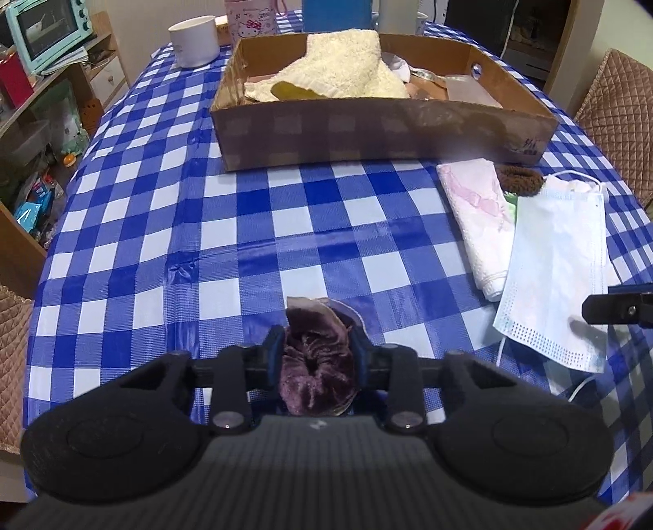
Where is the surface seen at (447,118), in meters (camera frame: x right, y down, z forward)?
(0.110, -0.119, 0.221)

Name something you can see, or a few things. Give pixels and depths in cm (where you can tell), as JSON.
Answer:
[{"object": "white cup", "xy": [194, 41], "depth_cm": 37.1}, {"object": "pink tin", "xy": [249, 20], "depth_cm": 37.1}, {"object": "yellow towel", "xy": [347, 69], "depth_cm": 25.4}, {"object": "mint toaster oven", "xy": [44, 29]}, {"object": "quilted chair", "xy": [616, 122]}, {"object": "purple velvet scrunchie", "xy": [314, 379], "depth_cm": 13.0}]

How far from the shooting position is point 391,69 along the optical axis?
337mm

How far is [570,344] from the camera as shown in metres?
0.140

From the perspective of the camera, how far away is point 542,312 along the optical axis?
0.156 m

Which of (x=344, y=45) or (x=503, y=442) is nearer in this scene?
(x=503, y=442)

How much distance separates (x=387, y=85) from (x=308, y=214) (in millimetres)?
159

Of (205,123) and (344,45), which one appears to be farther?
(205,123)

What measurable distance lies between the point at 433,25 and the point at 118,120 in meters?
0.802

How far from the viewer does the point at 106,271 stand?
7.95 inches

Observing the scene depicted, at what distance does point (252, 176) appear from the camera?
9.93 inches

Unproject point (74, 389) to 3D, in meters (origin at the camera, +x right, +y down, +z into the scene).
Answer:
(-0.172, 0.093, 0.149)

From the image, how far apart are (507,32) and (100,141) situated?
1238 mm

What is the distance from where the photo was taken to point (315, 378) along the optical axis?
0.131m

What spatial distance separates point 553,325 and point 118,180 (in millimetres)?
398

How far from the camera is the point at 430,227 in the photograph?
22.0 centimetres

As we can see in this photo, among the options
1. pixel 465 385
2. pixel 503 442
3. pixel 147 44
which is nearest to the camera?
pixel 503 442

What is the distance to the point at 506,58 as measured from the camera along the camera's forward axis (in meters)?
2.165
